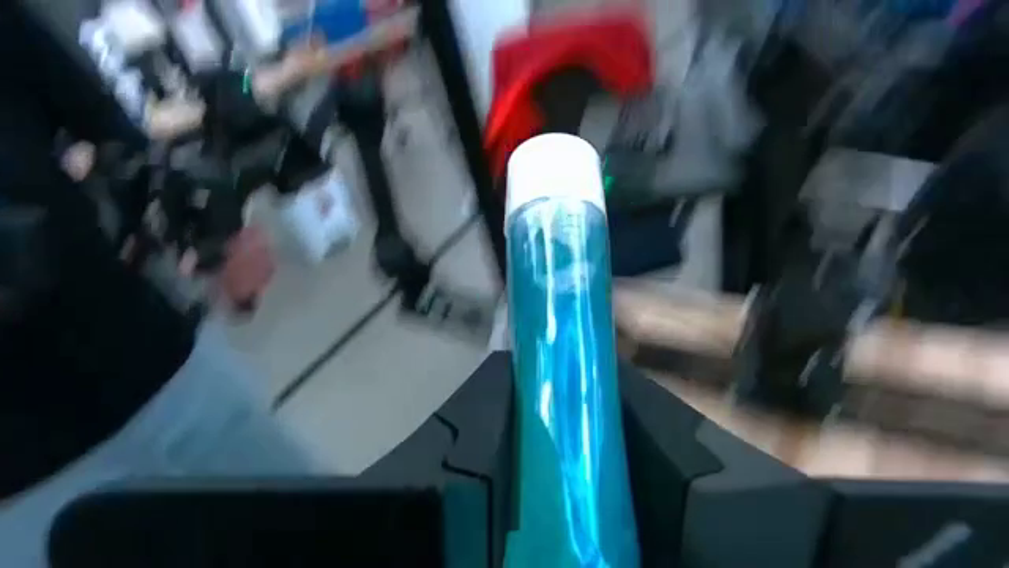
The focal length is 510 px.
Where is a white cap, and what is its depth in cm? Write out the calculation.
Location: (555, 171)
Edges: (508, 181), (599, 171)
Apparent span = √((599 − 508)² + (181 − 171)²) = 92 px
Physical span ≈ 2.0 cm
Distance = focal length × physical span ÷ apparent span = 510 × 2.0 ÷ 92 = 11.1 cm
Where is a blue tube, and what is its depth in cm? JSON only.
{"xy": [576, 530], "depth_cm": 7.1}
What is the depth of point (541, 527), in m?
0.073
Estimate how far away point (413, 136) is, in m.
4.160
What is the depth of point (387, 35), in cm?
361.1
